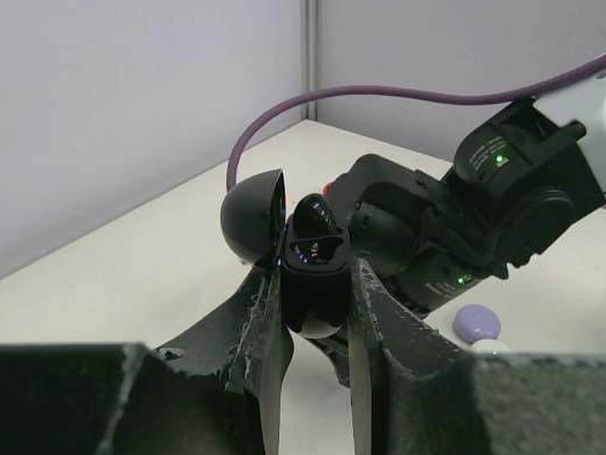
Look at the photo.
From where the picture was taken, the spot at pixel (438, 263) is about 29 cm away.
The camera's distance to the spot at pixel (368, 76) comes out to 90 cm.
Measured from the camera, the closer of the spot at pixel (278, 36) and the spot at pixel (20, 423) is the spot at pixel (20, 423).
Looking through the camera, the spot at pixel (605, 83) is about 25 cm away.
